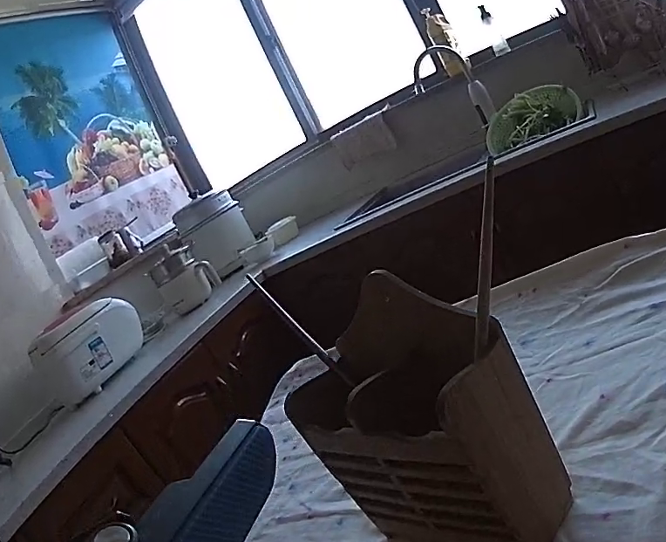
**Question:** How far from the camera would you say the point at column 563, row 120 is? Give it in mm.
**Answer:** about 1334 millimeters

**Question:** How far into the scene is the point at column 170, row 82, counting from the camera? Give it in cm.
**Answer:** about 247.9 centimeters

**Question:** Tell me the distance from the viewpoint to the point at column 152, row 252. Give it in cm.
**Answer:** about 201.0 centimeters

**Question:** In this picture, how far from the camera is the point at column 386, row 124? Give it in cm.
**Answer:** about 190.3 centimeters

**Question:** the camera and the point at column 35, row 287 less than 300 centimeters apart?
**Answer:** yes

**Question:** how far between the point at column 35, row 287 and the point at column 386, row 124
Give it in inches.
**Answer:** about 53.9 inches

